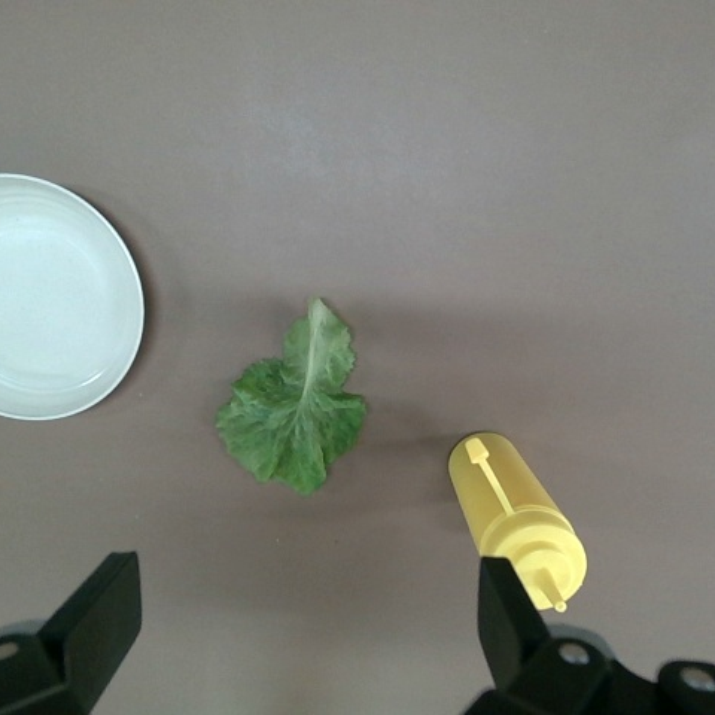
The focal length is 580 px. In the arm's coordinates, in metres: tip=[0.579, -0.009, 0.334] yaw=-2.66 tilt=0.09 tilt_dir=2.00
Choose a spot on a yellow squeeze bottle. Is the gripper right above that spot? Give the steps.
Yellow squeeze bottle: at (517, 525)
Spot straight below the gripper: (338, 354)
Gap right in the picture ≈ 0.113 m
Gap up in the picture ≈ -0.083 m
Picture right, in the arm's axes = (cos(yaw), sin(yaw)) = (cos(-2.66), sin(-2.66)) = (-0.886, -0.463)
Picture up, in the arm's axes = (-sin(yaw), cos(yaw)) = (0.463, -0.886)
Move = gap right × picture right + gap up × picture up = 0.113 × (-0.886, -0.463) + (-0.083) × (0.463, -0.886) = (-0.139, 0.021) m
Target = tip + move = (0.579, -0.009) + (-0.139, 0.021) = (0.440, 0.012) m
Distance to move = √((-0.139)² + 0.021²) = 0.141 m
Lined up (within 0.02 m)? 0.141 ≥ 0.02, so no
